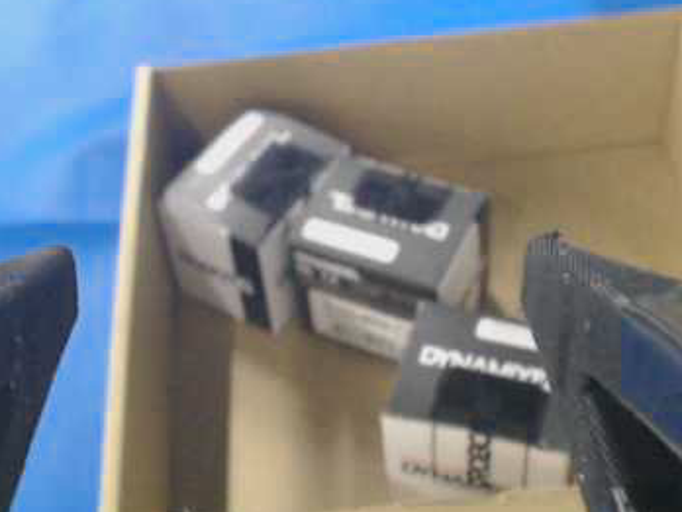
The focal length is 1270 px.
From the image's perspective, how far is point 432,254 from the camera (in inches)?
17.50

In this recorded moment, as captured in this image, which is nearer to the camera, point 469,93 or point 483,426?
point 483,426

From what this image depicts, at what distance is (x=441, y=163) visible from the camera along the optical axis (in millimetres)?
544

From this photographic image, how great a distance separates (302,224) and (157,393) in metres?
0.079

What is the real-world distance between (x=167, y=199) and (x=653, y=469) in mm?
355

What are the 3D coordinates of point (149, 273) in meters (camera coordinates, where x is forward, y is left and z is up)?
(0.451, 0.068, -0.006)

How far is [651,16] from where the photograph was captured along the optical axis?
1.615 ft

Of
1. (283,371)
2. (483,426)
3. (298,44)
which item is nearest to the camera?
(483,426)

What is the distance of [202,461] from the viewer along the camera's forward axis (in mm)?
452

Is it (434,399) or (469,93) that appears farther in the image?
(469,93)

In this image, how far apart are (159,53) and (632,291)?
1.648 ft

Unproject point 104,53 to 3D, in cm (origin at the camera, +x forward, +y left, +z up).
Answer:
(61.0, 11.4, 9.8)

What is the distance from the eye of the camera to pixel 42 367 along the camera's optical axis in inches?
5.95

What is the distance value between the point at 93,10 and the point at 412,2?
0.524ft

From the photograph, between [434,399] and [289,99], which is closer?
[434,399]

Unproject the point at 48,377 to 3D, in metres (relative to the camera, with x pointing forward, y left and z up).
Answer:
(0.154, 0.036, -0.015)

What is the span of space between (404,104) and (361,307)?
0.101 metres

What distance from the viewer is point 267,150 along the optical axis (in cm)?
48.4

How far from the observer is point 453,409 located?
402 millimetres

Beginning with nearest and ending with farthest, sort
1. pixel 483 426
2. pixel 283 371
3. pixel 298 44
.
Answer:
pixel 483 426
pixel 283 371
pixel 298 44

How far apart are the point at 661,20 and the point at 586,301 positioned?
381 millimetres

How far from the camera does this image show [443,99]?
0.519m

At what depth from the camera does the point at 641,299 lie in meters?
0.125
